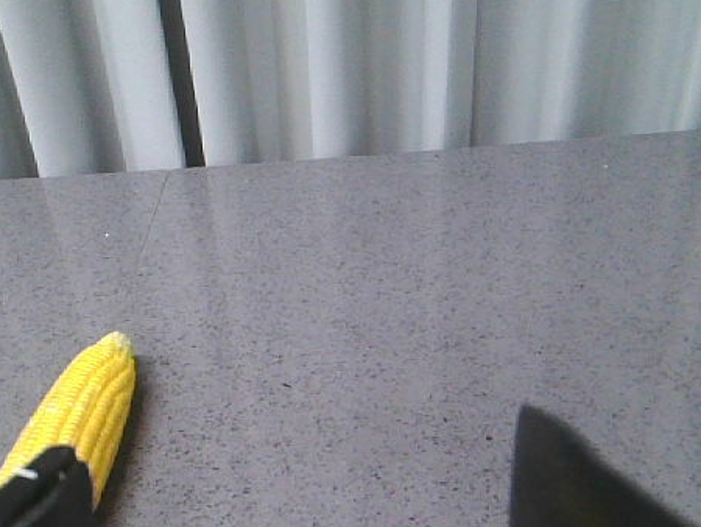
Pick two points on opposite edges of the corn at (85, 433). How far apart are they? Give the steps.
Real size ≈ 4.6 cm
Edge pixels: (40, 407), (115, 450)
Size in the image = √((115 - 40)² + (450 - 407)²) = 86 px
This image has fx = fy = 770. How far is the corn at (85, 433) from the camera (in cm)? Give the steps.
Distance = focal length × real size / size in the image = 770 × 4.6 / 86 = 41.2 cm
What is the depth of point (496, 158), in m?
0.755
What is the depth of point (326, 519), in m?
0.388
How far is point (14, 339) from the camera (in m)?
0.546
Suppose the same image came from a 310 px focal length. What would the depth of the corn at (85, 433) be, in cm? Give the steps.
Distance = focal length × real size / size in the image = 310 × 4.6 / 86 = 16.6 cm
